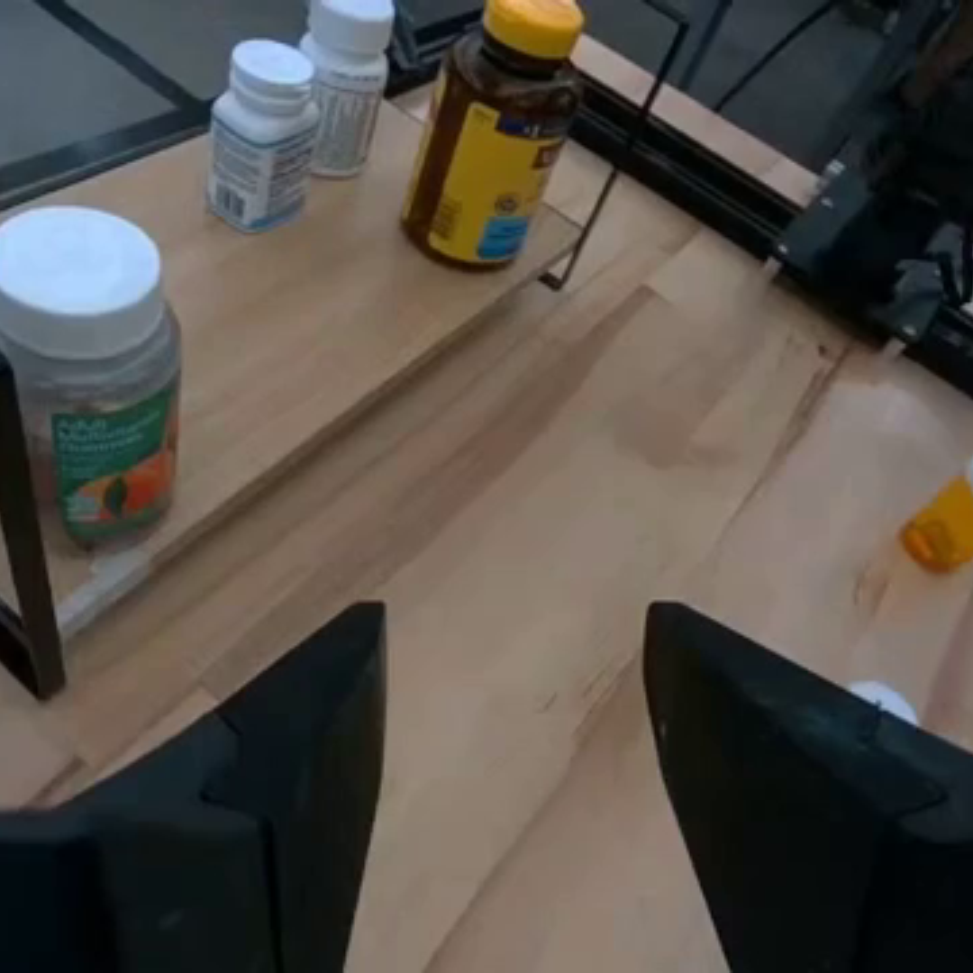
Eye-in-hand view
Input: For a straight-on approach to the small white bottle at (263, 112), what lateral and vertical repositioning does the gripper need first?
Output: left by 9.9 cm, then up by 8.5 cm
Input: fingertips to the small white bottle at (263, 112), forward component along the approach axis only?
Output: 35.9 cm
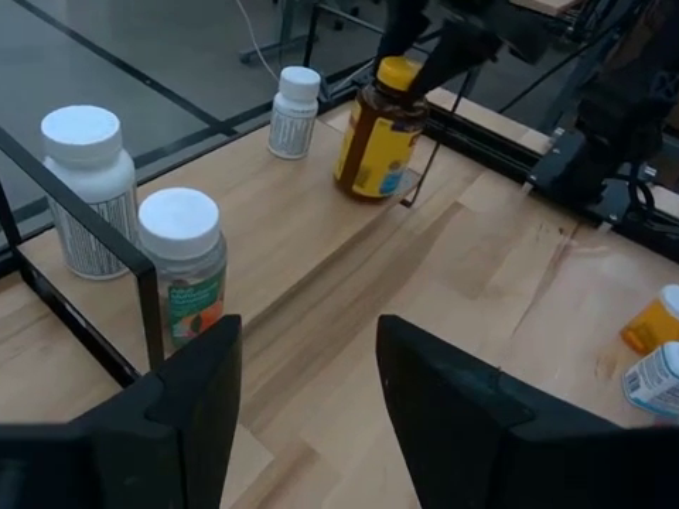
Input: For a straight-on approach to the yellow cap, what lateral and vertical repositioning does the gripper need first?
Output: right by 10.3 cm, then up by 7.4 cm
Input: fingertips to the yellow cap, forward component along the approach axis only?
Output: 35.4 cm
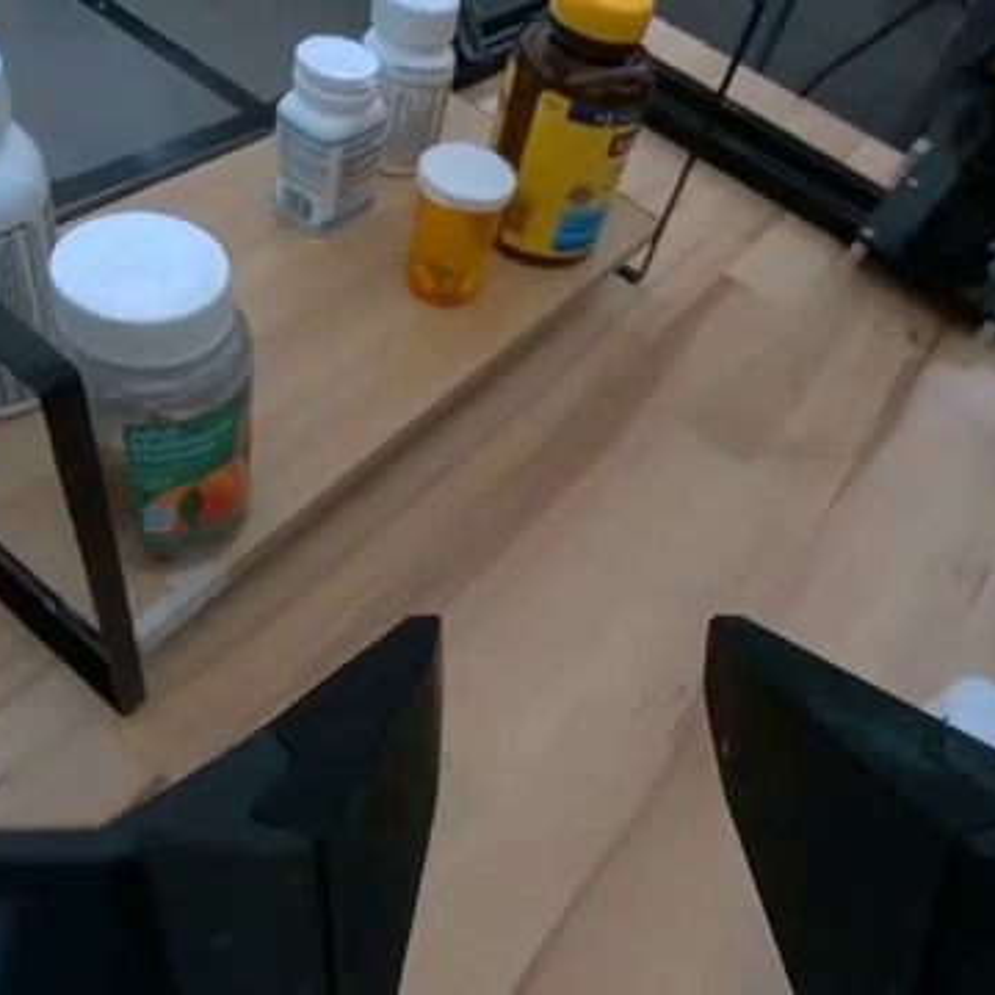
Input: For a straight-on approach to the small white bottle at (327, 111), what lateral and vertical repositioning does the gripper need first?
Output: left by 9.4 cm, then up by 8.7 cm
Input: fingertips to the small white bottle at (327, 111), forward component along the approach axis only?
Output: 35.9 cm
